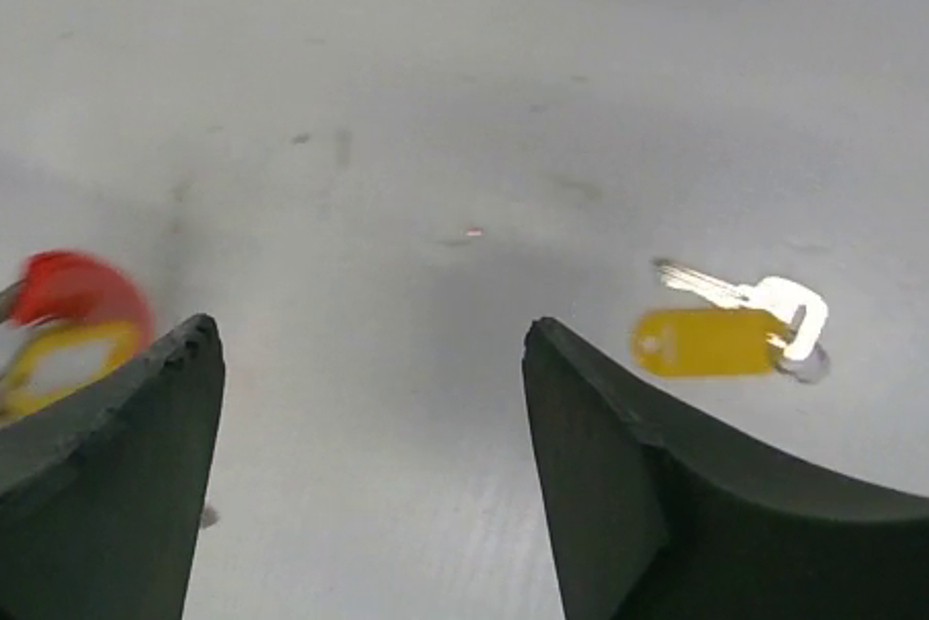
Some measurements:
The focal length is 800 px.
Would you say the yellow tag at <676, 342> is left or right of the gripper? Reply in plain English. The yellow tag at <676, 342> lies to the gripper's right.
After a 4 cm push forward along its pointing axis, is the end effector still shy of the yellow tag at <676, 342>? Yep
